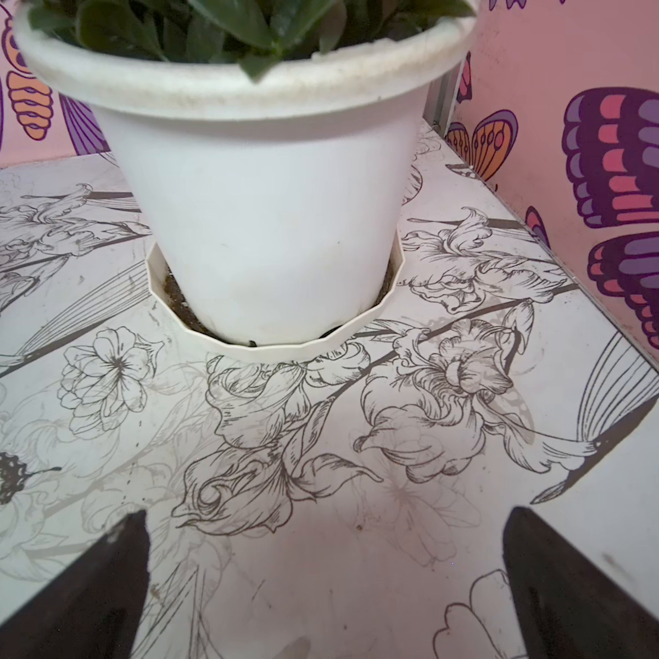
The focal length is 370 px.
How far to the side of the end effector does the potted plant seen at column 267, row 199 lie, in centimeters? 2.3 cm left
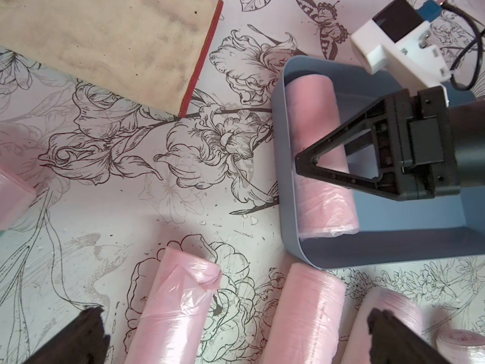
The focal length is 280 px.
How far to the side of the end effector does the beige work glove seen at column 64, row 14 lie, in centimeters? 14.3 cm left
